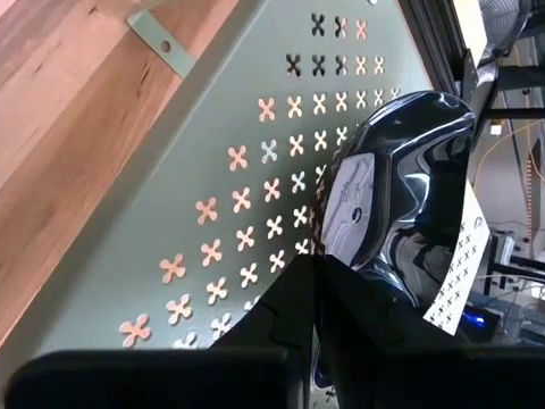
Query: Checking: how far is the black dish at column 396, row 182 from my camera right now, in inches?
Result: about 4.9 in
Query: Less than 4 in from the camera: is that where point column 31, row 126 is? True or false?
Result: false
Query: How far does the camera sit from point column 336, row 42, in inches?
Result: about 4.5 in
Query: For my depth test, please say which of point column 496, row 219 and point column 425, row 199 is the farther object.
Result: point column 496, row 219
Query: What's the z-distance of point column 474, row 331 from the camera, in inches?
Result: about 96.6 in
